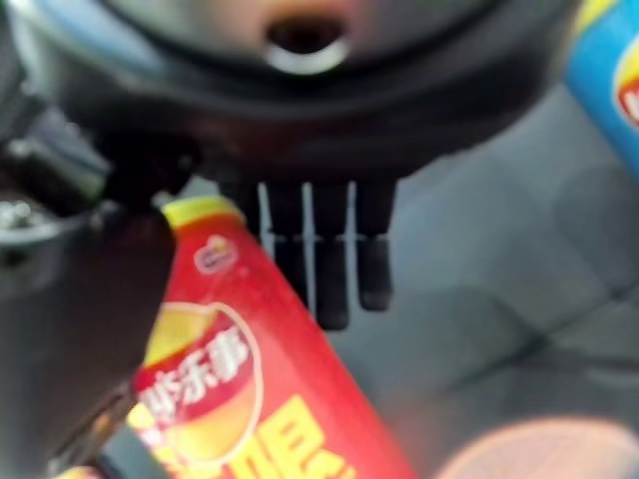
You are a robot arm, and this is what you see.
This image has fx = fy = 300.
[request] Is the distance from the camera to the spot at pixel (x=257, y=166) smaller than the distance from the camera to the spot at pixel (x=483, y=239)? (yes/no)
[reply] Yes.
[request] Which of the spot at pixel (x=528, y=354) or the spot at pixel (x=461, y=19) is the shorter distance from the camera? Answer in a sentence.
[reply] Between the spot at pixel (x=461, y=19) and the spot at pixel (x=528, y=354), the nearer to the camera turns out to be the spot at pixel (x=461, y=19).
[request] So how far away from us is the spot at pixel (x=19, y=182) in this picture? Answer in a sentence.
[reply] The depth at the spot at pixel (x=19, y=182) is 54 millimeters.
